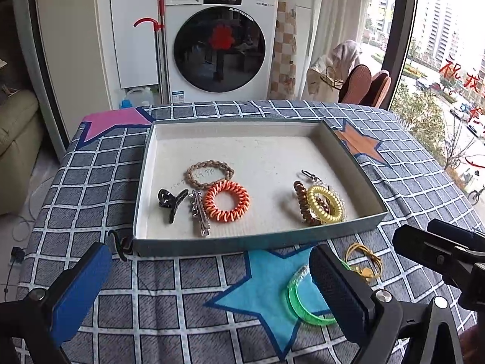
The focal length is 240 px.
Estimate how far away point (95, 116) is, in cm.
44.2
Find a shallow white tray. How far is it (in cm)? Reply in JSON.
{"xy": [267, 152], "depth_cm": 35.4}
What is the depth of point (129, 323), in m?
0.175
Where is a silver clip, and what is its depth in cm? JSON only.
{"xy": [199, 212], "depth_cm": 26.0}
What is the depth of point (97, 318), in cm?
17.7
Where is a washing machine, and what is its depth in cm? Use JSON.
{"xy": [220, 22], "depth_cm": 101.7}
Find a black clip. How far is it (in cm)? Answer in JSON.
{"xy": [171, 202], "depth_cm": 26.0}
